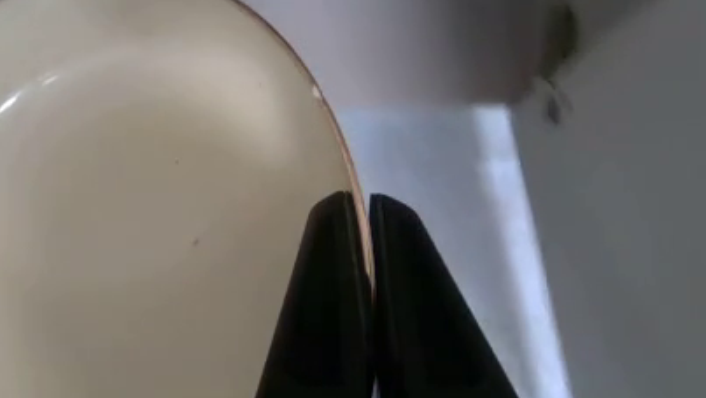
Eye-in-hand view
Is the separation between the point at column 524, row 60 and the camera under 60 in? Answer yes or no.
yes

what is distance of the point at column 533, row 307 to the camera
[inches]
Depth: 29.1 in.

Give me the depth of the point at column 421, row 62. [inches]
I'd estimate 25.2 in.

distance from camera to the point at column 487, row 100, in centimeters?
Roughly 64.0 cm from the viewpoint.

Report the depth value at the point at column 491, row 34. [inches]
25.4 in, roughly.

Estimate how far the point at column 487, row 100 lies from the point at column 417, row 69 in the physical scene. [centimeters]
8.4 cm

